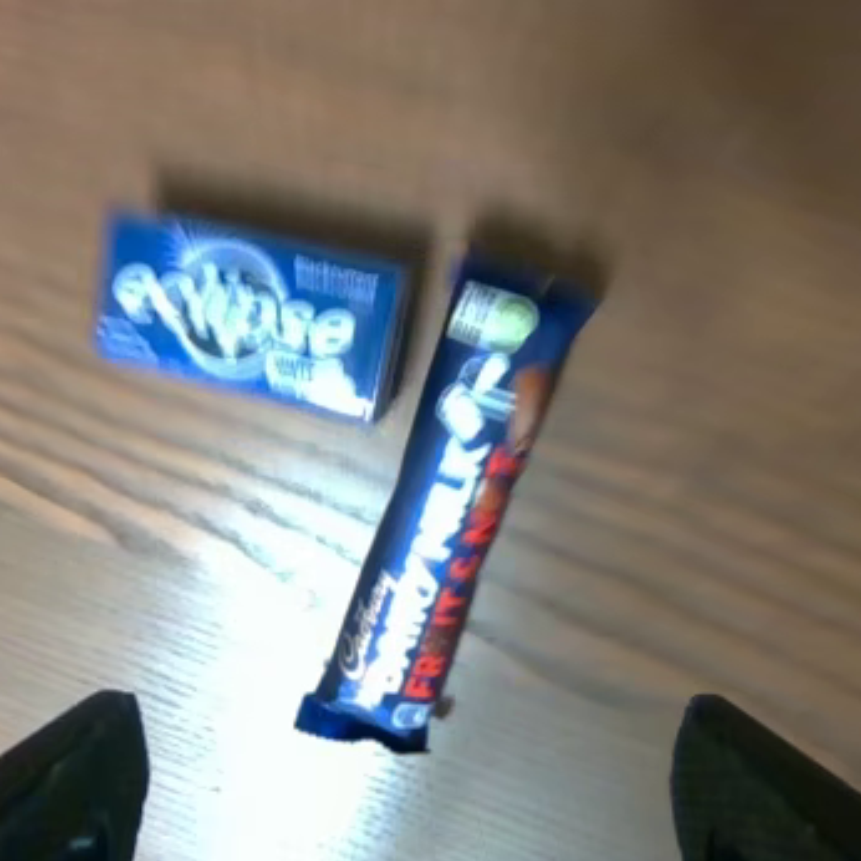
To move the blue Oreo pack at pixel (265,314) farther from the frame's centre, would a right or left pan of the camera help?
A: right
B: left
A
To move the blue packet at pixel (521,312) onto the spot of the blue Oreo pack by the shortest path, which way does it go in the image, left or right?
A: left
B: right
A
